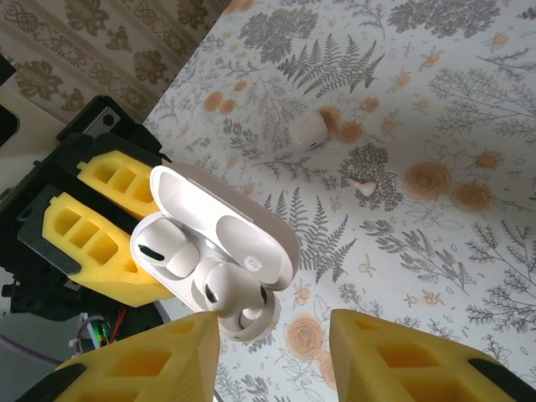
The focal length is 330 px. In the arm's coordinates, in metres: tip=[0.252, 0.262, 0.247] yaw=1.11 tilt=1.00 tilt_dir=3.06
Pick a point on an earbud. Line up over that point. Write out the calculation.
Earbud: at (162, 243)
Where the gripper would land: (411, 347)
Offset right in the image ≈ -0.032 m
Offset up in the image ≈ 0.026 m
Image right, in the arm's axes = (cos(yaw), sin(yaw)) = (cos(1.11), sin(1.11)) = (0.445, 0.896)
Image up, in the arm's axes = (-sin(yaw), cos(yaw)) = (-0.896, 0.445)
Move = offset right * image right + offset up * image up = -0.032 * (0.445, 0.896) + 0.026 * (-0.896, 0.445) = (-0.038, -0.017) m
Target = tip + move = (0.252, 0.262) + (-0.038, -0.017) = (0.214, 0.245) m
Distance to move = sqrt((-0.038)^2 + (-0.017)^2) = 0.042 m
Lined up already (within 0.02 m)? 0.042 >= 0.02, so no
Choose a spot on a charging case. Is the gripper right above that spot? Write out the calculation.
Charging case: at (229, 228)
Where the gripper would land: (411, 347)
Offset right in the image ≈ -0.008 m
Offset up in the image ≈ 0.028 m
Image right, in the arm's axes = (cos(yaw), sin(yaw)) = (cos(1.11), sin(1.11)) = (0.445, 0.896)
Image up, in the arm's axes = (-sin(yaw), cos(yaw)) = (-0.896, 0.445)
Move = offset right * image right + offset up * image up = -0.008 * (0.445, 0.896) + 0.028 * (-0.896, 0.445) = (-0.029, 0.005) m
Target = tip + move = (0.252, 0.262) + (-0.029, 0.005) = (0.223, 0.267) m
Distance to move = sqrt((-0.029)^2 + 0.005^2) = 0.029 m
Lined up (within 0.02 m)? 0.029 >= 0.02, so no
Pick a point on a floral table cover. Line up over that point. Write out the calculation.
Floral table cover: at (420, 85)
Where the gripper would land: (411, 347)
Offset right in the image ≈ 0.061 m
Offset up in the image ≈ 0.259 m
Image right, in the arm's axes = (cos(yaw), sin(yaw)) = (cos(1.11), sin(1.11)) = (0.445, 0.896)
Image up, in the arm's axes = (-sin(yaw), cos(yaw)) = (-0.896, 0.445)
Move = offset right * image right + offset up * image up = 0.061 * (0.445, 0.896) + 0.259 * (-0.896, 0.445) = (-0.205, 0.170) m
Target = tip + move = (0.252, 0.262) + (-0.205, 0.170) = (0.047, 0.432) m
Distance to move = sqrt((-0.205)^2 + 0.170^2) = 0.266 m
Lined up already (within 0.02 m)? 0.266 >= 0.02, so no
